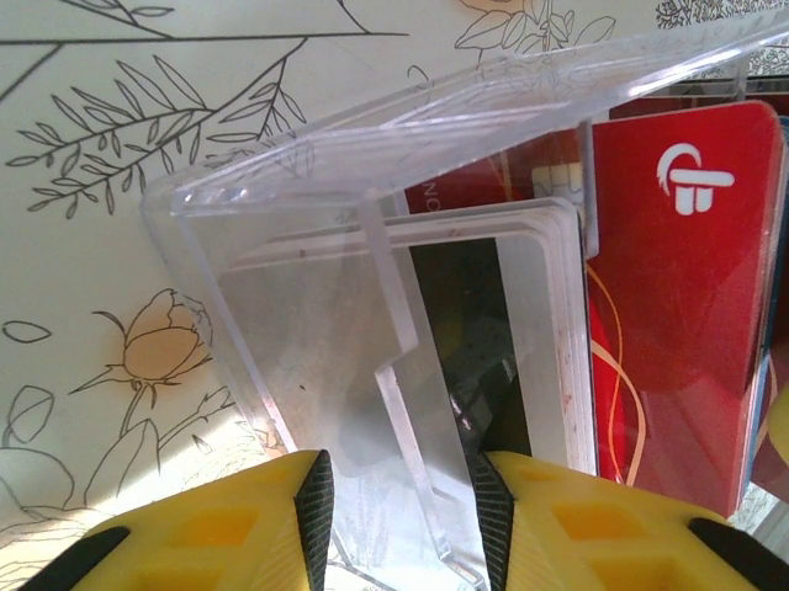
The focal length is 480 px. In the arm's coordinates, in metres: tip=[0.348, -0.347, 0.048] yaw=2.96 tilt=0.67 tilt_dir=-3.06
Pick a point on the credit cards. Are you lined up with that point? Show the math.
Credit cards: pixel (684, 308)
Where the gripper would land if lowered vertically: (407, 471)
Offset right in the image ≈ 0.033 m
Offset up in the image ≈ 0.035 m
Image right, in the arm's axes = (cos(yaw), sin(yaw)) = (cos(2.96), sin(2.96)) = (-0.984, 0.181)
Image up, in the arm's axes = (-sin(yaw), cos(yaw)) = (-0.181, -0.984)
Move = offset right × image right + offset up × image up = 0.033 × (-0.984, 0.181) + 0.035 × (-0.181, -0.984) = (-0.039, -0.028) m
New position = tip + move = (0.348, -0.347) + (-0.039, -0.028) = (0.309, -0.375) m
Distance to move = √((-0.039)² + (-0.028)²) = 0.048 m
Lined up (within 0.02 m)? 0.048 ≥ 0.02, so no
